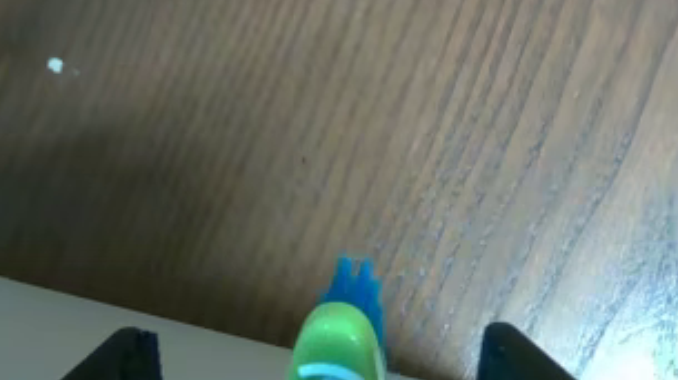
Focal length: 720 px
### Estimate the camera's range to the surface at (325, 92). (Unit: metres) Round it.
around 0.20 metres

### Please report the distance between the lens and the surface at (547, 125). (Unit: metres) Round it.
around 0.19 metres

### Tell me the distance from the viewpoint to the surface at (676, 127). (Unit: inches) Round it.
around 7 inches

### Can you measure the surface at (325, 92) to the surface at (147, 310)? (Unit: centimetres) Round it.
around 8 centimetres

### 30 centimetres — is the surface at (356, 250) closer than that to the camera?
yes

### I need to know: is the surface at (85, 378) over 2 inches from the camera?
yes

